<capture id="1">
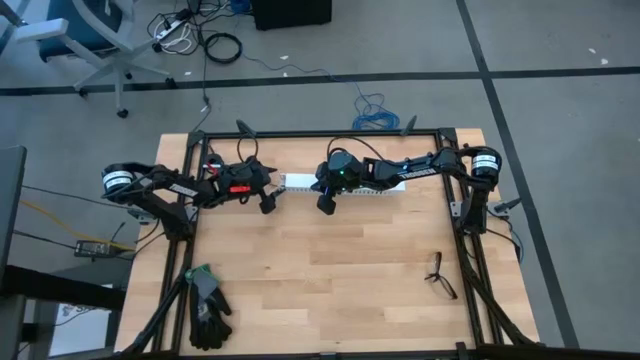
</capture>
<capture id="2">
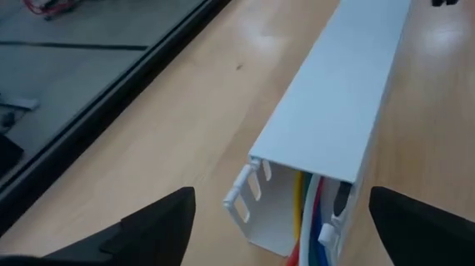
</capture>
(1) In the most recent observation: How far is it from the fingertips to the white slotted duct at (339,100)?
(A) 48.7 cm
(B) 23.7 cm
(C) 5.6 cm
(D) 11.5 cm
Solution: C
